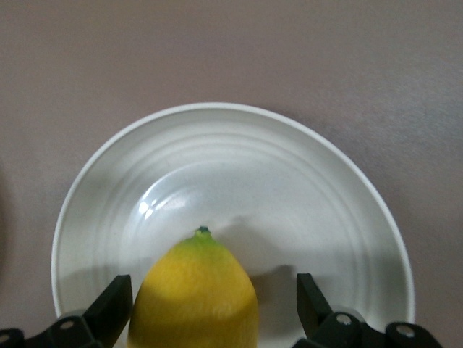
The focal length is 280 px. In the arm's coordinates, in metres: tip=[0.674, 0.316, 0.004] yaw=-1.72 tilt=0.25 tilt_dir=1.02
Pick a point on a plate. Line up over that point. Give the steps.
Plate: at (240, 170)
Where the gripper would land: (214, 277)
Offset right in the picture ≈ 0.017 m
Offset up in the picture ≈ 0.062 m
Picture right, in the arm's axes = (cos(yaw), sin(yaw)) = (cos(-1.72), sin(-1.72)) = (-0.149, -0.989)
Picture up, in the arm's axes = (-sin(yaw), cos(yaw)) = (0.989, -0.149)
Move = offset right × picture right + offset up × picture up = 0.017 × (-0.149, -0.989) + 0.062 × (0.989, -0.149) = (0.059, -0.026) m
Goal = tip + move = (0.674, 0.316) + (0.059, -0.026) = (0.733, 0.290) m
Length of the move = √(0.059² + (-0.026)²) = 0.064 m
Lined up before moving (within 0.02 m)? 0.064 ≥ 0.02, so no
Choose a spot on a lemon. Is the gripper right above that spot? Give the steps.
Lemon: at (197, 300)
Where the gripper would land: (214, 277)
Offset right in the picture ≈ 0.007 m, ignoring height (the point only appears left of the landing spot because of the viewpoint)
Offset up in the picture ≈ 0.009 m, ignoring height (the point only appears below the landing spot because of the viewpoint)
Picture right, in the arm's axes = (cos(yaw), sin(yaw)) = (cos(-1.72), sin(-1.72)) = (-0.149, -0.989)
Picture up, in the arm's axes = (-sin(yaw), cos(yaw)) = (0.989, -0.149)
Move = offset right × picture right + offset up × picture up = 0.007 × (-0.149, -0.989) + 0.009 × (0.989, -0.149) = (0.008, -0.008) m
Goal = tip + move = (0.674, 0.316) + (0.008, -0.008) = (0.682, 0.308) m
Length of the move = √(0.008² + (-0.008)²) = 0.011 m
Lined up (within 0.02 m)? 0.011 < 0.02, so yes
